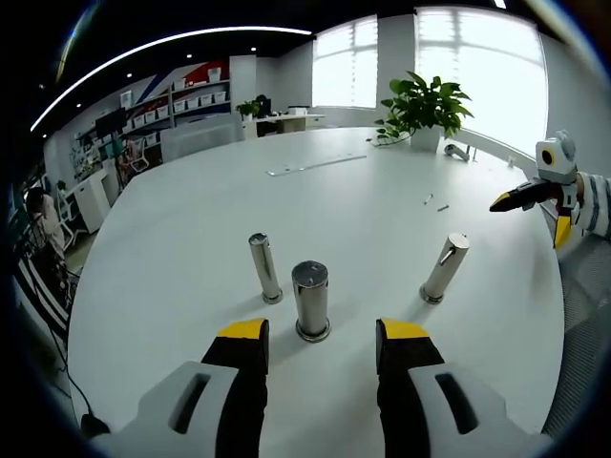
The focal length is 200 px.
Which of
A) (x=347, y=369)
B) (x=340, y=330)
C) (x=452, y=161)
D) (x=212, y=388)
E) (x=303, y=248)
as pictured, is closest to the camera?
(x=212, y=388)

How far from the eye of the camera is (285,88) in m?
3.86

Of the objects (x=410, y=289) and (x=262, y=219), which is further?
(x=262, y=219)

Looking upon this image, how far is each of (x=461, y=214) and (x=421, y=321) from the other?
0.24 metres

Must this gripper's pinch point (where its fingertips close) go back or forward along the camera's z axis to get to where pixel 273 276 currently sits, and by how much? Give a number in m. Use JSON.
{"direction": "forward", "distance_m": 0.035}

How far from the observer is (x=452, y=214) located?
0.944 ft

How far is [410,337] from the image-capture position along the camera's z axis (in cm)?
8.5

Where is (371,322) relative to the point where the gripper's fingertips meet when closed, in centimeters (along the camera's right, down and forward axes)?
(3.8, 1.2, 3.1)

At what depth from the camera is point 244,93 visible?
3.67 meters

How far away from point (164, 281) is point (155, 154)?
4825 millimetres

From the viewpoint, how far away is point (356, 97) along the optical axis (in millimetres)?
2736

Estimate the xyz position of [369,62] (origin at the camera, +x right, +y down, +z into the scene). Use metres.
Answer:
(0.779, -2.625, 2.208)

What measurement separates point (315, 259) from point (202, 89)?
5.08 metres

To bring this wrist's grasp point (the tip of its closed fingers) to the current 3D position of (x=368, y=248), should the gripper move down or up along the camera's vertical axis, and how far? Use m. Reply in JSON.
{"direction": "up", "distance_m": 0.042}

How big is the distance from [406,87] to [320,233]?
80.2 centimetres

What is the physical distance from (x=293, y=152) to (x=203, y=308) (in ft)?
1.77

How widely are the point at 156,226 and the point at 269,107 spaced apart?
3.46m

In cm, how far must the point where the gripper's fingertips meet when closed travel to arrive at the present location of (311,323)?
1.1

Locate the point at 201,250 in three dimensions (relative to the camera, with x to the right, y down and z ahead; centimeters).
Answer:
(-14.1, 2.0, 21.4)

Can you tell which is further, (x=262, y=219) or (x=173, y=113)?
(x=173, y=113)

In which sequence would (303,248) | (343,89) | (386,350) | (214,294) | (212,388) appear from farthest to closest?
(343,89), (303,248), (214,294), (386,350), (212,388)

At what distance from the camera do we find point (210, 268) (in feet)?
0.63

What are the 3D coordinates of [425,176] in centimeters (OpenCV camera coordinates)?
(25.8, -13.7, 43.2)

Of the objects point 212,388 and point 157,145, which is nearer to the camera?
point 212,388

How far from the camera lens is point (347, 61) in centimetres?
248.6

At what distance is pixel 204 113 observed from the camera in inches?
134.29

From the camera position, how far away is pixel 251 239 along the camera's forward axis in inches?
5.17
